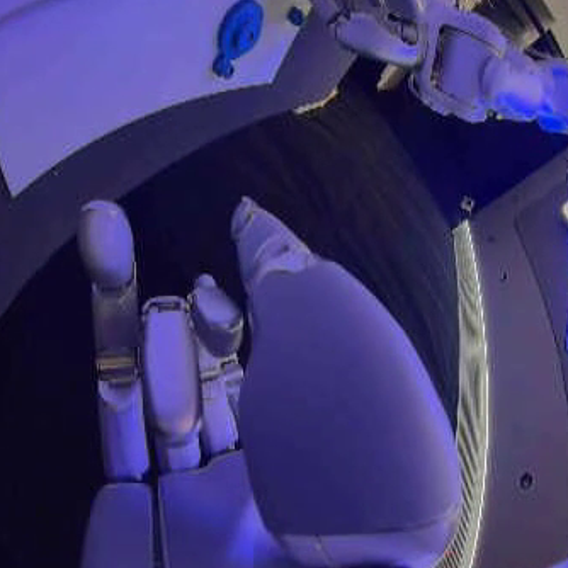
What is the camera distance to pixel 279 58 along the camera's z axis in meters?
0.32

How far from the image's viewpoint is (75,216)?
0.19 meters

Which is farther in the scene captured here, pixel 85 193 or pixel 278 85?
pixel 278 85

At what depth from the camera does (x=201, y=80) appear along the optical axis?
0.734ft

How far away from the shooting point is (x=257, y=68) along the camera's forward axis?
295mm

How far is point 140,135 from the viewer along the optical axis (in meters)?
0.21

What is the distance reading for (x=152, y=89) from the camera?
0.17 meters

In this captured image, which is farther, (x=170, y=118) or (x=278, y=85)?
(x=278, y=85)

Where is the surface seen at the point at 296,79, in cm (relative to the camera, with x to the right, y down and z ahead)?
(3.1, -35.8, 43.0)

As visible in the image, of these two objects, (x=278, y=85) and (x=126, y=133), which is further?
(x=278, y=85)

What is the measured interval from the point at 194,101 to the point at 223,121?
0.10 meters

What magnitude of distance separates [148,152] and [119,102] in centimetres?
9.1

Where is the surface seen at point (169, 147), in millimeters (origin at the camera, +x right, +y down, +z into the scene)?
(-153, -153, 270)

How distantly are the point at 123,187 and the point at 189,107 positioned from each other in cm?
11.6

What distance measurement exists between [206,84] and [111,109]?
0.419 ft

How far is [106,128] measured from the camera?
0.513 ft

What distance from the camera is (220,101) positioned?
290 mm
